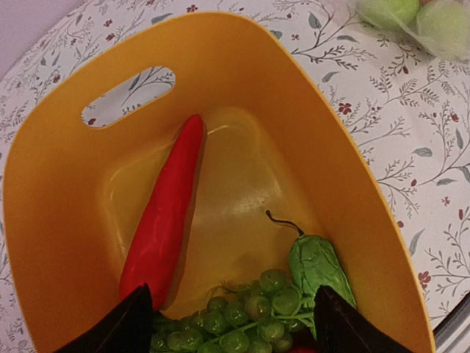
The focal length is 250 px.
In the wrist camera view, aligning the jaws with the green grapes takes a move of 0.9 cm right and 7.7 cm down.
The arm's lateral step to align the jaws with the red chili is 5.2 cm left.
